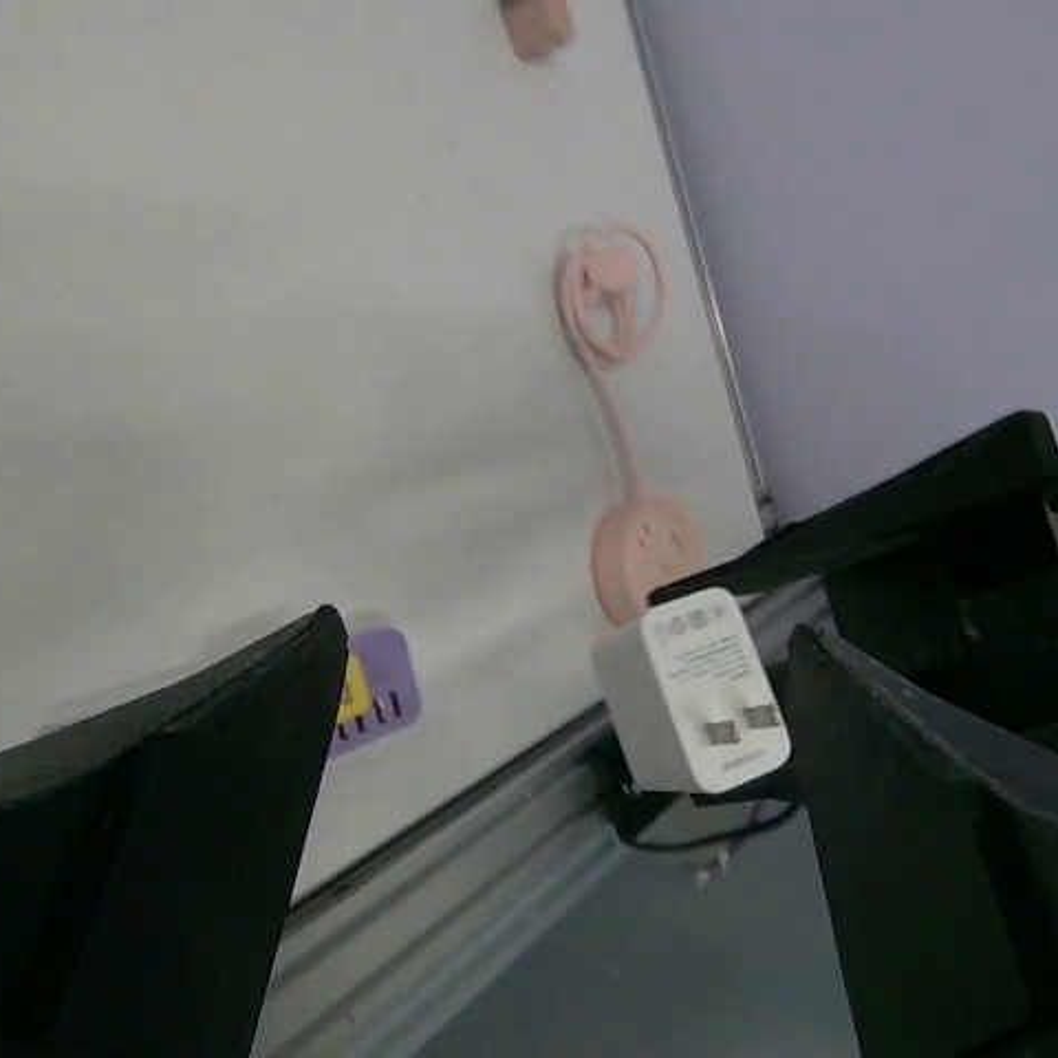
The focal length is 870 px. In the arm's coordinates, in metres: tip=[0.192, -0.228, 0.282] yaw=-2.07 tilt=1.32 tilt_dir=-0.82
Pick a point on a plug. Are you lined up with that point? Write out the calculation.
Plug: at (693, 704)
Spot straight below the gripper: (3, 707)
Offset right in the picture ≈ 0.093 m
Offset up in the picture ≈ -0.003 m
Picture right, in the arm's axes = (cos(yaw), sin(yaw)) = (cos(-2.07), sin(-2.07)) = (-0.479, -0.878)
Picture up, in the arm's axes = (-sin(yaw), cos(yaw)) = (0.878, -0.479)
Move = offset right × picture right + offset up × picture up = 0.093 × (-0.479, -0.878) + (-0.003) × (0.878, -0.479) = (-0.047, -0.080) m
Target = tip + move = (0.192, -0.228) + (-0.047, -0.080) = (0.145, -0.308) m
Distance to move = √((-0.047)² + (-0.080)²) = 0.093 m
Lined up (within 0.02 m)? 0.093 ≥ 0.02, so no
